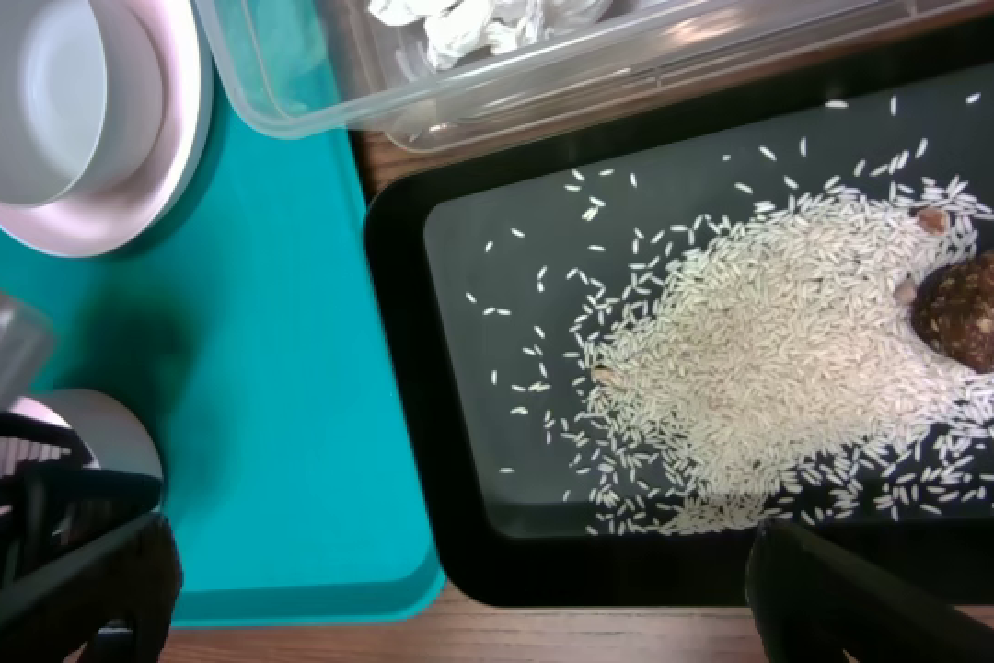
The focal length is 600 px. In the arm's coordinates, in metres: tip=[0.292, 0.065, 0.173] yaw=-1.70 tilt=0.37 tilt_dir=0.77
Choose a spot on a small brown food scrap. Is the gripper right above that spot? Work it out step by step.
Small brown food scrap: at (967, 306)
Spot straight below the gripper: (581, 333)
Offset right in the picture ≈ 0.125 m
Offset up in the picture ≈ 0.023 m
Picture right, in the arm's axes = (cos(yaw), sin(yaw)) = (cos(-1.70), sin(-1.70)) = (-0.129, -0.992)
Picture up, in the arm's axes = (-sin(yaw), cos(yaw)) = (0.992, -0.129)
Move = offset right · picture right + offset up · picture up = 0.125 · (-0.129, -0.992) + 0.023 · (0.992, -0.129) = (0.007, -0.127) m
New position = tip + move = (0.292, 0.065) + (0.007, -0.127) = (0.299, -0.062) m
Distance to move = √(0.007² + (-0.127)²) = 0.127 m
Lined up (within 0.02 m)? 0.127 ≥ 0.02, so no
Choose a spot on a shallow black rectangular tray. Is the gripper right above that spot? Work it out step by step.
Shallow black rectangular tray: at (516, 562)
Spot straight below the gripper: (581, 333)
Offset right in the picture ≈ -0.024 m
Offset up in the picture ≈ -0.110 m
Picture right, in the arm's axes = (cos(yaw), sin(yaw)) = (cos(-1.70), sin(-1.70)) = (-0.129, -0.992)
Picture up, in the arm's axes = (-sin(yaw), cos(yaw)) = (0.992, -0.129)
Move = offset right · picture right + offset up · picture up = -0.024 · (-0.129, -0.992) + (-0.110) · (0.992, -0.129) = (-0.106, 0.038) m
New position = tip + move = (0.292, 0.065) + (-0.106, 0.038) = (0.186, 0.103) m
Distance to move = √((-0.106)² + 0.038²) = 0.113 m
Lined up (within 0.02 m)? 0.113 ≥ 0.02, so no
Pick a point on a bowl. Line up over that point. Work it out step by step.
Bowl: at (37, 81)
Spot straight below the gripper: (581, 333)
Offset right in the picture ≈ -0.297 m
Offset up in the picture ≈ 0.120 m
Picture right, in the arm's axes = (cos(yaw), sin(yaw)) = (cos(-1.70), sin(-1.70)) = (-0.129, -0.992)
Picture up, in the arm's axes = (-sin(yaw), cos(yaw)) = (0.992, -0.129)
Move = offset right · picture right + offset up · picture up = -0.297 · (-0.129, -0.992) + 0.120 · (0.992, -0.129) = (0.157, 0.279) m
New position = tip + move = (0.292, 0.065) + (0.157, 0.279) = (0.449, 0.344) m
Distance to move = √(0.157² + 0.279²) = 0.320 m
Lined up to begin with (within 0.02 m)? 0.320 ≥ 0.02, so no
